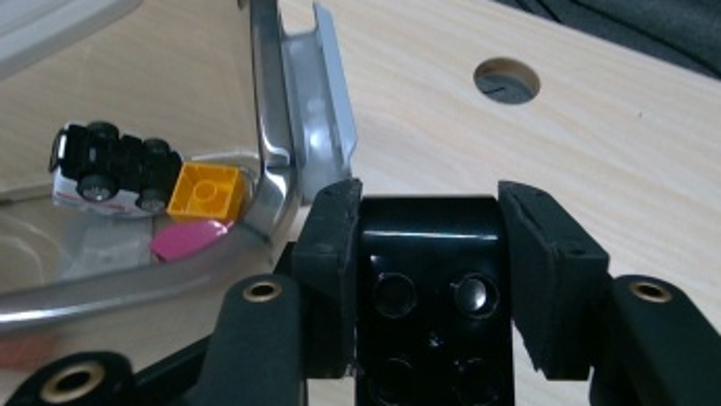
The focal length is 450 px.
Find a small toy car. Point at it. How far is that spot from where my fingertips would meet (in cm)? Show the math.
Where the fingertips would meet: at (426, 213), depth ~ 11.2 cm
Small toy car: at (111, 165), depth ~ 23.6 cm
Ahead = object depth - fingertip depth = 23.6 - 11.2 = 12.4 cm
Right of the fingertips ~ -15.5 cm
Down from the fingertips ~ -1.8 cm
Total distance = sqrt(ahead**2 + right**2 + down**2) = sqrt(12.4**2 + (-15.5)**2 + (-1.8)**2) = 19.9 cm
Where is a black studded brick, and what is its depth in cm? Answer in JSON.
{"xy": [430, 302], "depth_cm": 8.7}
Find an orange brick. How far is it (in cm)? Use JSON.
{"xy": [205, 190], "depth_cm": 25.4}
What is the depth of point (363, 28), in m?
0.37
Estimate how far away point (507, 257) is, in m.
0.09
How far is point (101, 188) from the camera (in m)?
0.23
